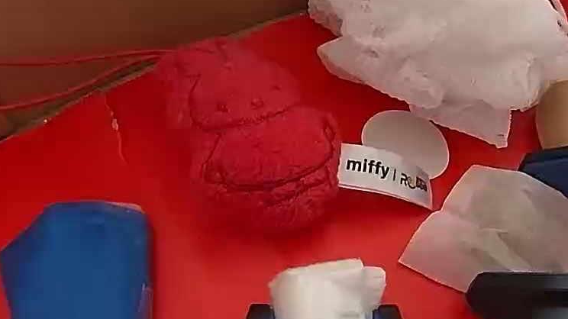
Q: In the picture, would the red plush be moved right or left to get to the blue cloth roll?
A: Left.
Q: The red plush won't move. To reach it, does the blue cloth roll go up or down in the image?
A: Up.
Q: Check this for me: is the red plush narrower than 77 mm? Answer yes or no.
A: Yes.
